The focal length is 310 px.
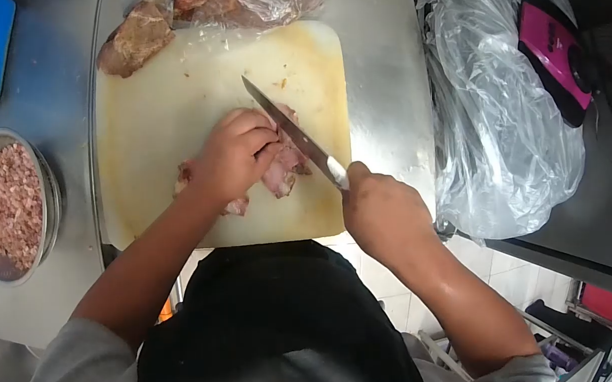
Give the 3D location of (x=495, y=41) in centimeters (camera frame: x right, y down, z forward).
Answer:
(33.8, -25.5, 41.8)

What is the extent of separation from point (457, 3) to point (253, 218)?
0.516m

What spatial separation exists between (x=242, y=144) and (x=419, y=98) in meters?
0.348

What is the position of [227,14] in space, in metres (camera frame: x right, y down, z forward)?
(-0.102, -0.246, 0.367)

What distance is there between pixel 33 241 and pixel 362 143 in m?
0.562

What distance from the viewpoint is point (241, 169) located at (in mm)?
356

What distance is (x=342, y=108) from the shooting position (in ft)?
1.498

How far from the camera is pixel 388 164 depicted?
512 mm

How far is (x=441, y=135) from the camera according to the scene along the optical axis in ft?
1.727

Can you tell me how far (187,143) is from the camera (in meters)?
0.421

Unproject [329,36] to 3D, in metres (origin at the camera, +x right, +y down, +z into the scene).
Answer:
(0.042, -0.242, 0.444)

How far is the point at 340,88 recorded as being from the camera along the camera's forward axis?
1.485ft

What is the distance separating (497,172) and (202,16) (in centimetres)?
53.9

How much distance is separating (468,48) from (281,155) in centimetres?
37.3

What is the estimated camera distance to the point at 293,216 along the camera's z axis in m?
0.454

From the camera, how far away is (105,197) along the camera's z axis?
0.398m

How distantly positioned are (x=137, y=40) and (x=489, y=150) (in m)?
0.577

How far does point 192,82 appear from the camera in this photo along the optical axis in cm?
41.8
